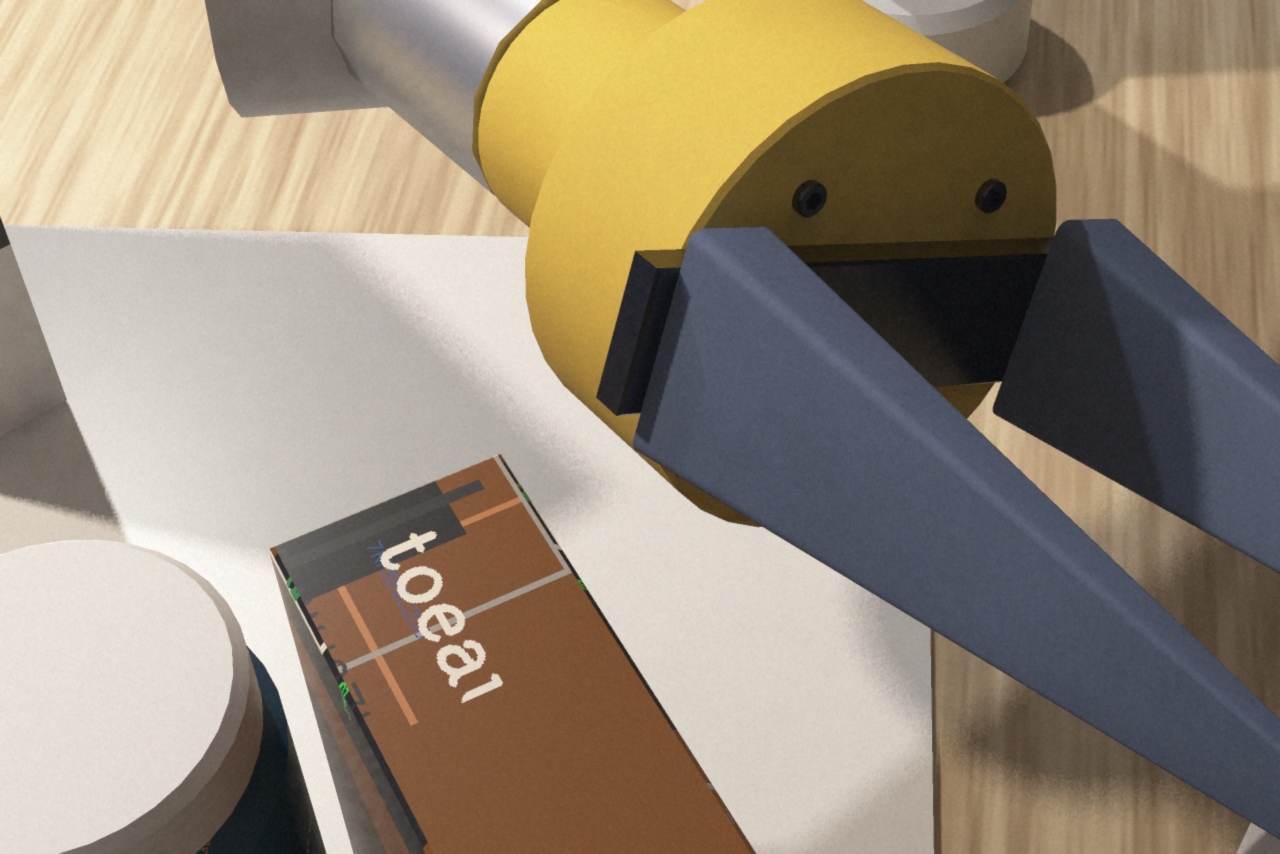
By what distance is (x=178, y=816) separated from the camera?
28.7cm

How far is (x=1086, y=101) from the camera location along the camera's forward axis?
60.9cm

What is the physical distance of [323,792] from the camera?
462 mm

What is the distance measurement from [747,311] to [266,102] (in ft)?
0.530

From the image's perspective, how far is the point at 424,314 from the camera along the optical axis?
55.9 cm

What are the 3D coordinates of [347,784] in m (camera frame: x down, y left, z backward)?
(0.054, 0.044, -0.318)

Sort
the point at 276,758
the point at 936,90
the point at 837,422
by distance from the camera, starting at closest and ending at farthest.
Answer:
the point at 837,422 → the point at 936,90 → the point at 276,758

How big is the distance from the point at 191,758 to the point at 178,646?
2.0 centimetres

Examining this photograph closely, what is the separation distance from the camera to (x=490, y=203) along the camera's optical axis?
23.24 inches

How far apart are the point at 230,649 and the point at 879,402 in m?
0.111

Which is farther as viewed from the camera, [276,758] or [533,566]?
[276,758]

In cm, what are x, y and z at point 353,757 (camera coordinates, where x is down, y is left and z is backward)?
(4.6, 4.0, -29.5)

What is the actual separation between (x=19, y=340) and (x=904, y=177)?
0.987ft

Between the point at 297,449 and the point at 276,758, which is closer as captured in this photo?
the point at 276,758

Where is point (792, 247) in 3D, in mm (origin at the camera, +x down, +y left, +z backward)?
(-24, -20, -281)

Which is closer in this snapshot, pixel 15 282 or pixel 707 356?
pixel 707 356

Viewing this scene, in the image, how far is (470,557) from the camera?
28.9 centimetres

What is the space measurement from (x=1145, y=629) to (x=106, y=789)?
0.146 meters

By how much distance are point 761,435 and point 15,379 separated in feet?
1.051

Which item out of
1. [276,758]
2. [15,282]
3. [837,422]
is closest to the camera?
[837,422]

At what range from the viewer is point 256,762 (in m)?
0.309

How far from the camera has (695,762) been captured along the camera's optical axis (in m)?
0.266

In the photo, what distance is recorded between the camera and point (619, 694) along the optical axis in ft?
0.897
